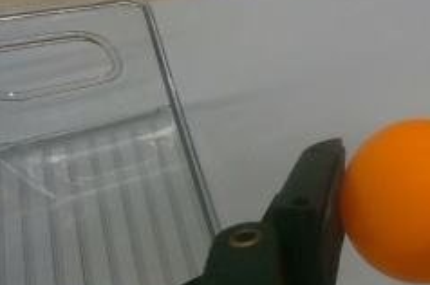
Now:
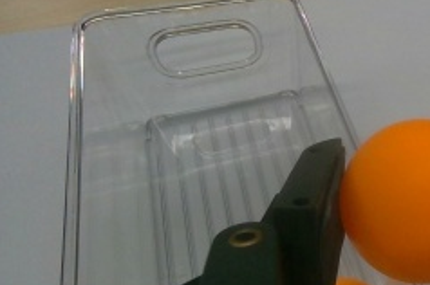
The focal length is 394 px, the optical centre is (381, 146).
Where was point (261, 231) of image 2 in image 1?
on the gripper
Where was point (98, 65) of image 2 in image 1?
out of view
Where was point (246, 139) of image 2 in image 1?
[113, 165]
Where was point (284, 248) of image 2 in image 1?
on the gripper
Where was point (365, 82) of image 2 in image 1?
[258, 91]
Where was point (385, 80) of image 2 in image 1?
[281, 87]
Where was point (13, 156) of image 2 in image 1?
out of view
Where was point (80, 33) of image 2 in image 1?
out of view
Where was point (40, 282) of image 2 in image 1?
out of view
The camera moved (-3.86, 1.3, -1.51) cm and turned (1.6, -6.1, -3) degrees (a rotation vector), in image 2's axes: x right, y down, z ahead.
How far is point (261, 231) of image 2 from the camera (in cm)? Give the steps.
In image 1: it moves with the camera, so can't triangulate
Estimated depth ≈ 7.2 cm
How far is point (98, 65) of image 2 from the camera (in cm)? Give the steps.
In image 1: out of view, so can't triangulate
Estimated depth ≈ 18.6 cm
